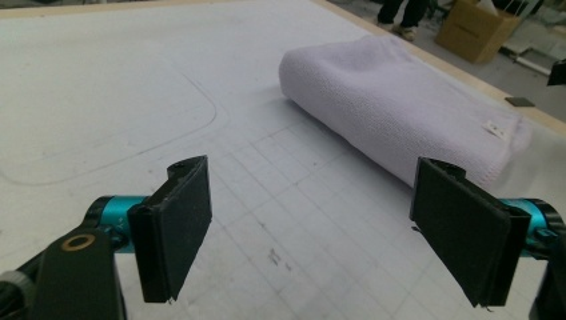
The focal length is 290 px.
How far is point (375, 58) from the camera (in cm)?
29.2
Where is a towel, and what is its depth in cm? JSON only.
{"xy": [401, 106], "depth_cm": 21.4}
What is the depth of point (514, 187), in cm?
25.3
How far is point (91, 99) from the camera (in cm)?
22.3
